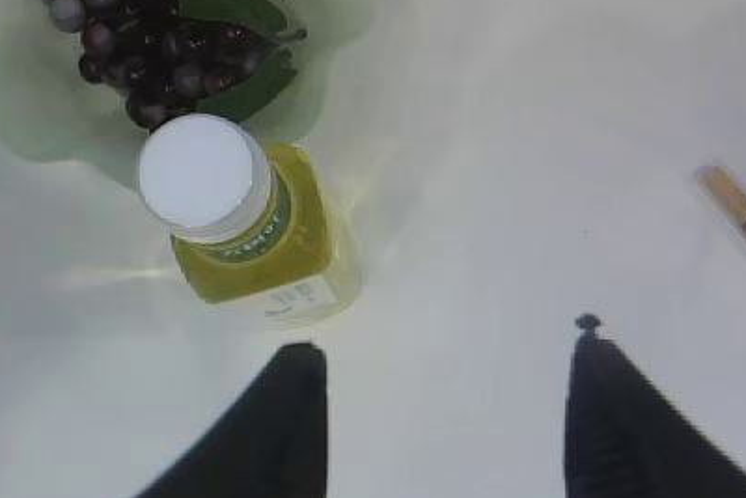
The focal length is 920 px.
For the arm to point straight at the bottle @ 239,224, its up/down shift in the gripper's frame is 5.4 cm down.
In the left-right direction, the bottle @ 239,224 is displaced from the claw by 6.6 cm left.
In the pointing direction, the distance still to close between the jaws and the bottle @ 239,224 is 17.4 cm.
